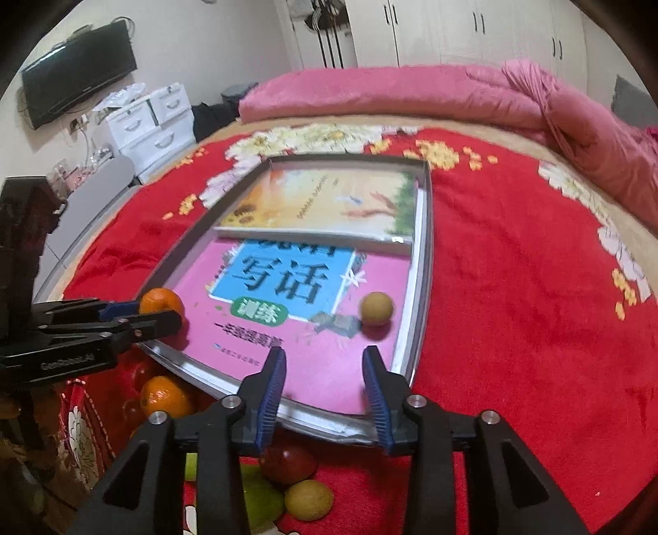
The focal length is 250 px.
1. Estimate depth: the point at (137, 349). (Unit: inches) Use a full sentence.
The z-distance from the camera to the point at (137, 349) is 7.2 in.
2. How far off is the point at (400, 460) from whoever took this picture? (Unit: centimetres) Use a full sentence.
The estimated depth of the point at (400, 460) from the camera is 11.1 cm.
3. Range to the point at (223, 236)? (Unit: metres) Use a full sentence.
Measured from the camera, the point at (223, 236) is 0.258 m away.
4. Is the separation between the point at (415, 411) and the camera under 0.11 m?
Yes.
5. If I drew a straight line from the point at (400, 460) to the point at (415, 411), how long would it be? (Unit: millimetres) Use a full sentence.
A straight line from the point at (400, 460) to the point at (415, 411) would be 69 mm long.
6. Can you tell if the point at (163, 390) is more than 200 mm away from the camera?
No.
